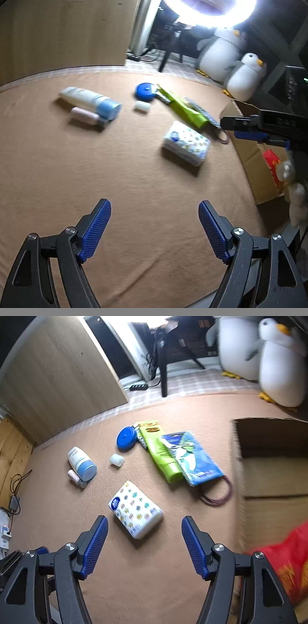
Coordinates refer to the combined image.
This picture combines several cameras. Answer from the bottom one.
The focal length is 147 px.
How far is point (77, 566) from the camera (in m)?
0.06
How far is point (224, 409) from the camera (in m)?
0.24
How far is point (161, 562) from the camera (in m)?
0.18
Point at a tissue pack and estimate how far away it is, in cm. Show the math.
Pixel: (135, 510)
Edge pixels: (121, 523), (148, 497)
Apparent size = sqrt((148 - 121)^2 + (523 - 497)^2) = 37 px
Physical size ≈ 5.3 cm
Distance from the camera = focal length * physical size / apparent size = 147 * 5.3 / 37 = 21.1 cm
